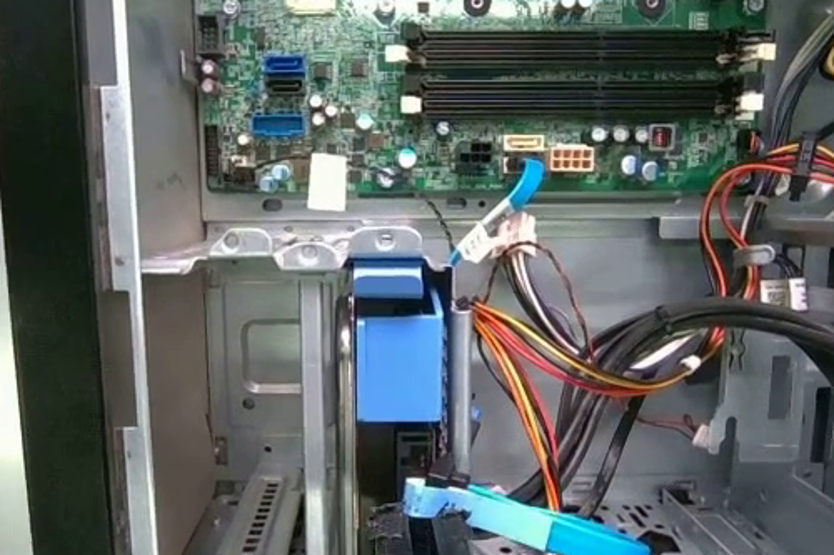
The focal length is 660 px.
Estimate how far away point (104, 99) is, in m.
0.143
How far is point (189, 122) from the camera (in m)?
0.281
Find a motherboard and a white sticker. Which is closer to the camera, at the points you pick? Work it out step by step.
Motherboard: pixel (429, 39), depth ≈ 28.3 cm
White sticker: pixel (326, 167), depth ≈ 24.3 cm
Depths: 24.3 < 28.3
Answer: white sticker
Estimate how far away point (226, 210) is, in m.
0.304
